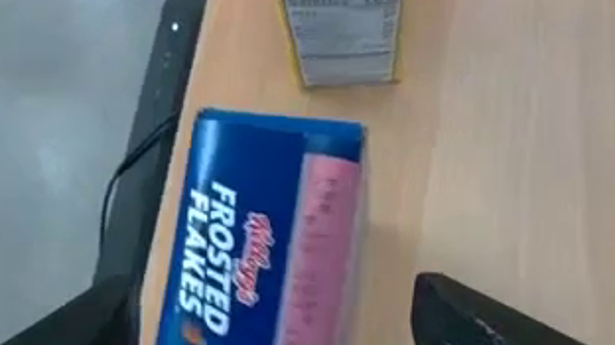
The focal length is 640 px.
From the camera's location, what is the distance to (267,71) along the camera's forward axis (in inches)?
10.98

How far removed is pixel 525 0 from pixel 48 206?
4.176ft

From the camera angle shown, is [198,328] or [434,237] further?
[434,237]

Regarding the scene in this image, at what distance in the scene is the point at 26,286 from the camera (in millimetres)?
1312

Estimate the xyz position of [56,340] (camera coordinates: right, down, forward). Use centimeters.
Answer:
(-3.1, 2.0, 7.4)

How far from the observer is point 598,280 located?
0.24 meters

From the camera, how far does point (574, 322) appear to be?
0.24 meters

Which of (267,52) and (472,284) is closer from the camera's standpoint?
(472,284)

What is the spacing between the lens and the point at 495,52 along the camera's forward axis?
0.27m

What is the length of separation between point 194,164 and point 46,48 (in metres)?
1.47

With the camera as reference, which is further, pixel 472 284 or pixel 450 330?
pixel 472 284

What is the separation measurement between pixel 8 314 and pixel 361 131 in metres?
1.37

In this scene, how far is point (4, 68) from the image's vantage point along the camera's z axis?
4.774ft

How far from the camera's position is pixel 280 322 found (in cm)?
12.9

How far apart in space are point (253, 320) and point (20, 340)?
0.06m

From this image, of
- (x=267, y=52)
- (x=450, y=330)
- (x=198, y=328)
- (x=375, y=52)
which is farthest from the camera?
(x=267, y=52)

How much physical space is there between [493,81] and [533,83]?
0.048ft

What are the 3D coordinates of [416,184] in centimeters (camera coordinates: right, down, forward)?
(4.2, 0.5, 26.0)

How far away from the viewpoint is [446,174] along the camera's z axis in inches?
10.24

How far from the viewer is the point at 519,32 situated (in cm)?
27.2

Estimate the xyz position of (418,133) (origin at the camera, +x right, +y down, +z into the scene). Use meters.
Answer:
(0.044, -0.016, 0.266)

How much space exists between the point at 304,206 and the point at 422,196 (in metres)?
0.13

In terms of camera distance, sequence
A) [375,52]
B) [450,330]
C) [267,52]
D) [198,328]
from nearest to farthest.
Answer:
[450,330]
[198,328]
[375,52]
[267,52]
